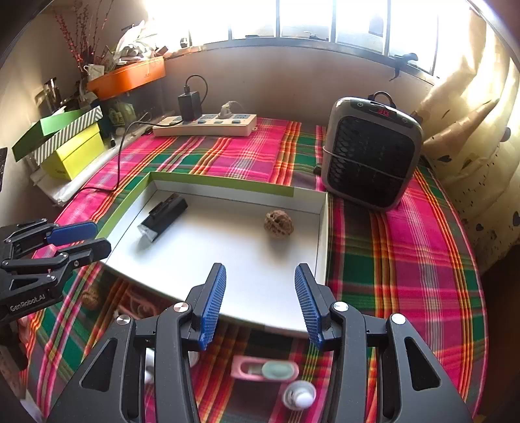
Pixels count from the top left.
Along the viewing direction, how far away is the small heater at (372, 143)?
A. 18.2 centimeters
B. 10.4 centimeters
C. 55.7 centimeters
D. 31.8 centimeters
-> A.
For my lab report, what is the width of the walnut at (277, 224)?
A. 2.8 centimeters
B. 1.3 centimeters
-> A.
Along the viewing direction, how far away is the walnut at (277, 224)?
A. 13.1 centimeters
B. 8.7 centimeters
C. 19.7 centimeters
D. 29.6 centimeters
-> C.
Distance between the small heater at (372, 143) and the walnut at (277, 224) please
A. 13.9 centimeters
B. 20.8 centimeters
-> A.
